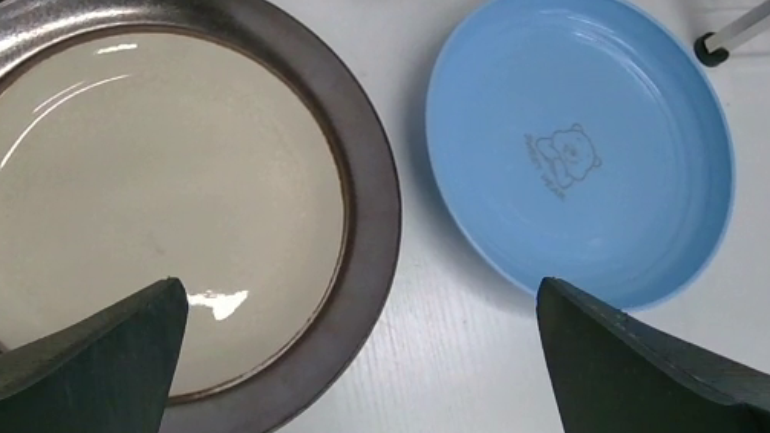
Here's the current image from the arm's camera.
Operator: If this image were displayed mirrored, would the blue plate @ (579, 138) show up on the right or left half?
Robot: Left.
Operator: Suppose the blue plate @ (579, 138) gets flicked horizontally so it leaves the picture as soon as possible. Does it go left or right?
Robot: Right.
